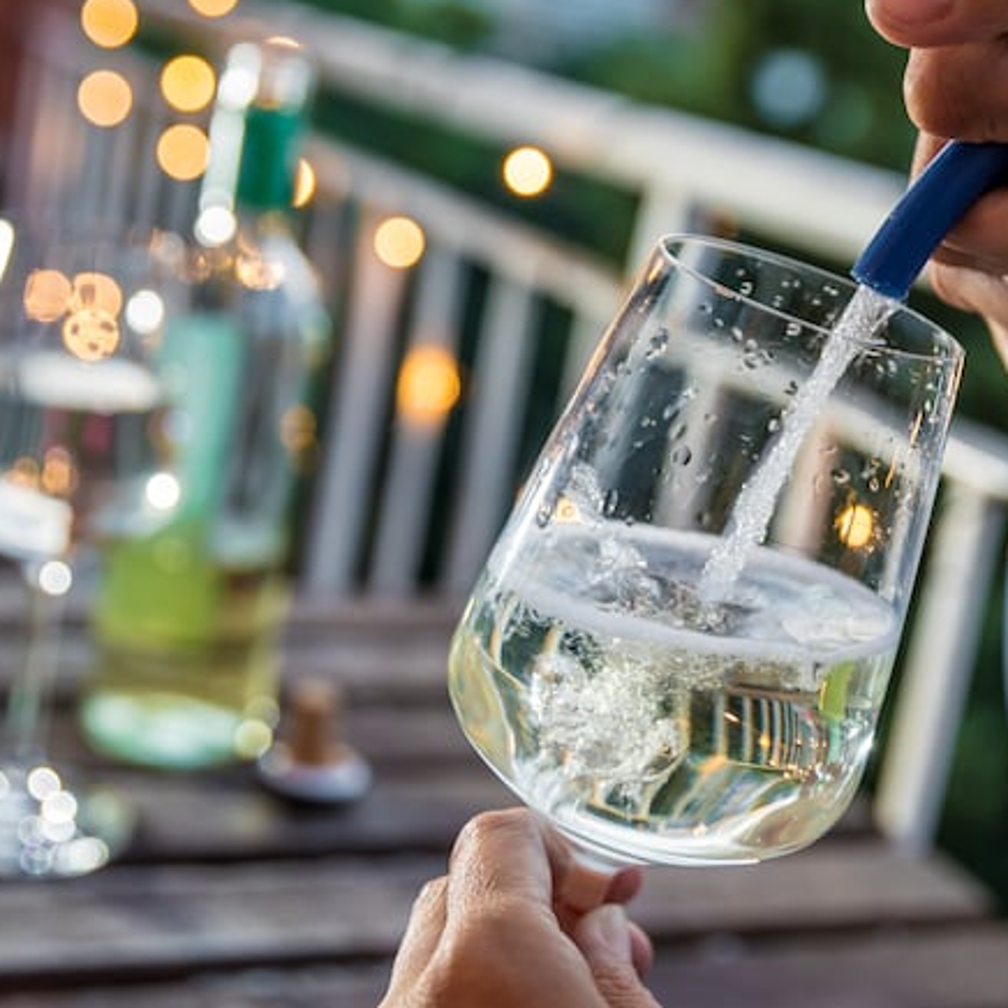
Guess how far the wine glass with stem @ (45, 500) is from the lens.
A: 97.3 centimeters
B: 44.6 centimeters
A
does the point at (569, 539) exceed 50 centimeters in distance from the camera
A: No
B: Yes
B
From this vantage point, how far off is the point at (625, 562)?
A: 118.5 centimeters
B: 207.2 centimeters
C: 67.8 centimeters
C
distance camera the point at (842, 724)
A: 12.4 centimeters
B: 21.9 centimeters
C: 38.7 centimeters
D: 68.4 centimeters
D
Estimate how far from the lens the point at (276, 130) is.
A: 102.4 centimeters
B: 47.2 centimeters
A
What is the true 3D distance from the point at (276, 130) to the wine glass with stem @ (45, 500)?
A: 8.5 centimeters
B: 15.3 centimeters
B
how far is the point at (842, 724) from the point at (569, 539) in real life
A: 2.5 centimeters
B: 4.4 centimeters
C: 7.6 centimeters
C
